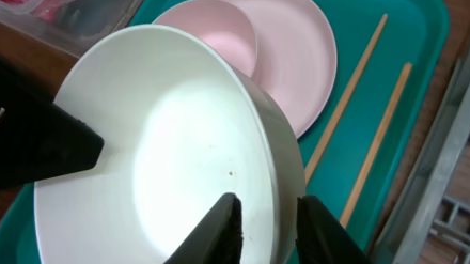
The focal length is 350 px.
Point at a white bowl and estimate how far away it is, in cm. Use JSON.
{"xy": [193, 129], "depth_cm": 16.3}
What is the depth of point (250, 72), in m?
0.328
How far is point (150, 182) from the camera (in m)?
0.167
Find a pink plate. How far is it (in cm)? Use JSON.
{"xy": [296, 40], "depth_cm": 33.0}
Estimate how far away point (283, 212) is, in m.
0.097
